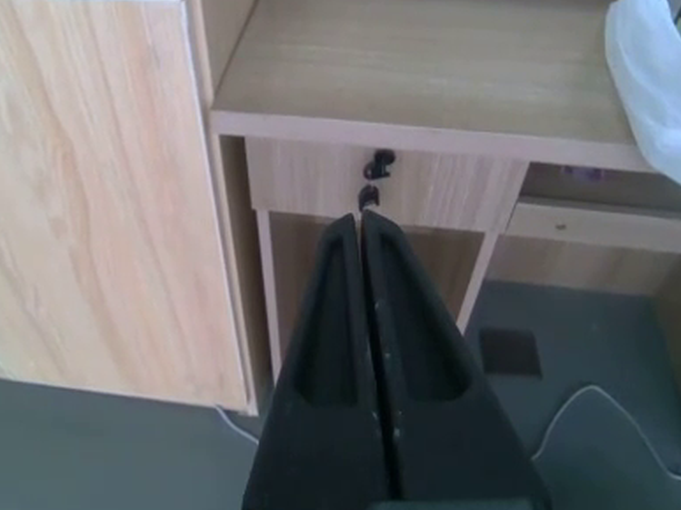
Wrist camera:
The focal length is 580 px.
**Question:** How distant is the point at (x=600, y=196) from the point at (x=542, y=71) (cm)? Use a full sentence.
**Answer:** The distance of the point at (x=542, y=71) from the point at (x=600, y=196) is about 13.4 cm.

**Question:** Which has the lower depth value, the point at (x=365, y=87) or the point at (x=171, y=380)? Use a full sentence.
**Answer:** In the comparison between the point at (x=365, y=87) and the point at (x=171, y=380), the closer to the camera is the point at (x=365, y=87).

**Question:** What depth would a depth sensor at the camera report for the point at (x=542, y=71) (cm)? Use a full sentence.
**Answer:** From the lens, the point at (x=542, y=71) is about 57.6 cm away.

